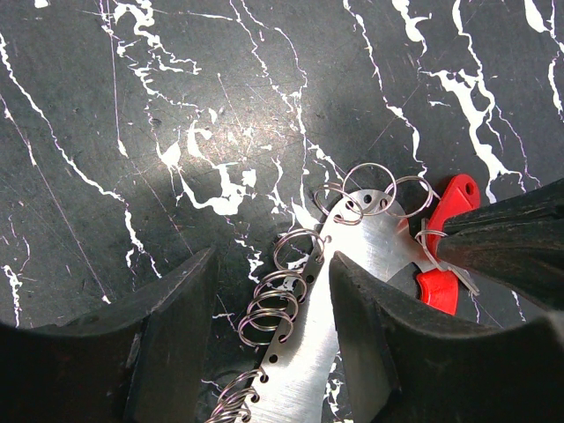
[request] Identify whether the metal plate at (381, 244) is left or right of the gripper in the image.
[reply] right
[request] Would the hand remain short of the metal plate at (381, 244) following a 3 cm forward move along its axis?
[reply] no
